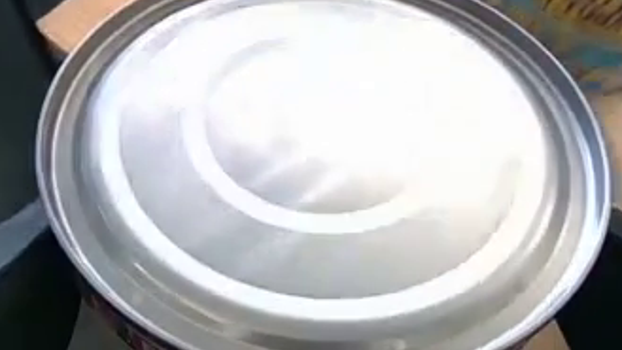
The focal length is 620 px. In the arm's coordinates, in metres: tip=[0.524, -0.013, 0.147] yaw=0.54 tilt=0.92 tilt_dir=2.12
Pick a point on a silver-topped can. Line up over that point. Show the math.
Silver-topped can: pixel (322, 190)
Where the gripper would land: (324, 223)
Gap right in the image: about -0.002 m
Gap up in the image: about -0.003 m
Image right, in the arm's axes = (cos(yaw), sin(yaw)) = (cos(0.54), sin(0.54)) = (0.858, 0.514)
Image up, in the arm's axes = (-sin(yaw), cos(yaw)) = (-0.514, 0.858)
Move = gap right * image right + gap up * image up = -0.002 * (0.858, 0.514) + (-0.003) * (-0.514, 0.858) = (0.000, -0.004) m
Target = tip + move = (0.524, -0.013) + (0.000, -0.004) = (0.524, -0.017) m
Distance to move = sqrt(0.000^2 + (-0.004)^2) = 0.004 m
Lined up before moving (within 0.02 m)? 0.004 < 0.02, so yes
